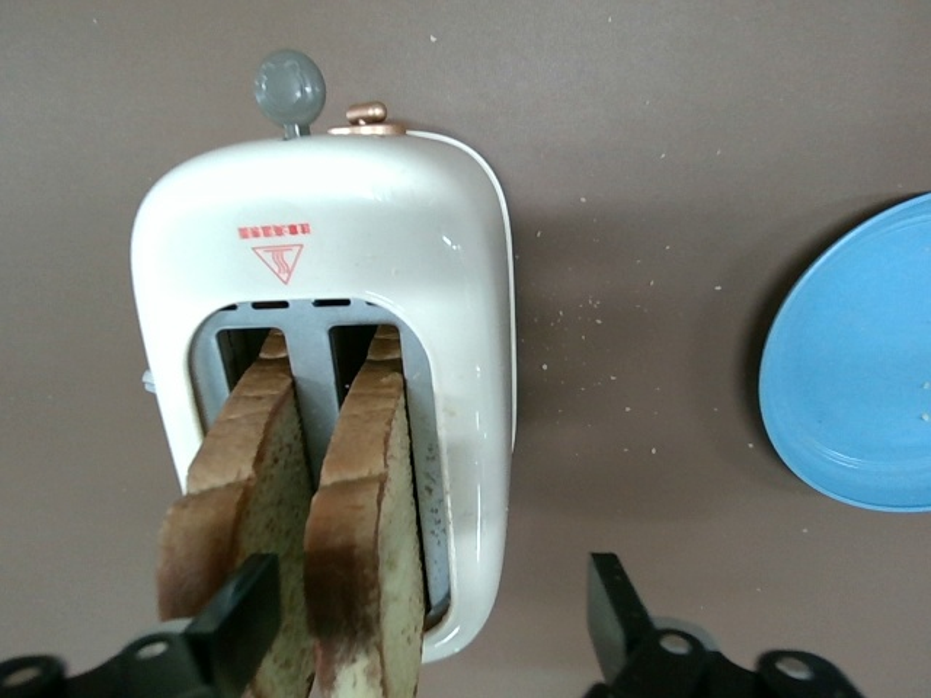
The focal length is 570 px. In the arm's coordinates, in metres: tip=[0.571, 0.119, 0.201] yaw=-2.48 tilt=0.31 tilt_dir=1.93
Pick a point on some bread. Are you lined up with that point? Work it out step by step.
Bread: at (364, 573)
Going straight down, the gripper lands at: (453, 476)
Gap right in the image ~ -0.016 m
Gap up in the image ~ 0.012 m (measured in the arm's xy plane; from this camera angle, the point appears below the landing spot)
Image right, in the arm's axes = (cos(yaw), sin(yaw)) = (cos(-2.48), sin(-2.48)) = (-0.789, -0.614)
Image up, in the arm's axes = (-sin(yaw), cos(yaw)) = (0.614, -0.789)
Move = gap right * image right + gap up * image up = -0.016 * (-0.789, -0.614) + 0.012 * (0.614, -0.789) = (0.020, 0.000) m
Goal = tip + move = (0.571, 0.119) + (0.020, 0.000) = (0.591, 0.119) m
Length of the move = sqrt(0.020**2 + 0.000**2) = 0.02000 m
Lined up (within 0.02 m)? 0.02000 >= 0.02, so no
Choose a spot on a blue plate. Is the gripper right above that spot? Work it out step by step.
Blue plate: at (845, 371)
Going straight down, the gripper lands at: (453, 476)
Gap right in the image ~ 0.222 m
Gap up in the image ~ -0.022 m (measured in the arm's xy plane; from this camera angle, the point appears above the landing spot)
Image right, in the arm's axes = (cos(yaw), sin(yaw)) = (cos(-2.48), sin(-2.48)) = (-0.789, -0.614)
Image up, in the arm's axes = (-sin(yaw), cos(yaw)) = (0.614, -0.789)
Move = gap right * image right + gap up * image up = 0.222 * (-0.789, -0.614) + (-0.022) * (0.614, -0.789) = (-0.189, -0.119) m
Goal = tip + move = (0.571, 0.119) + (-0.189, -0.119) = (0.382, 0.000) m
Length of the move = sqrt((-0.189)**2 + (-0.119)**2) = 0.223 m
Lined up (within 0.02 m)? 0.223 >= 0.02, so no
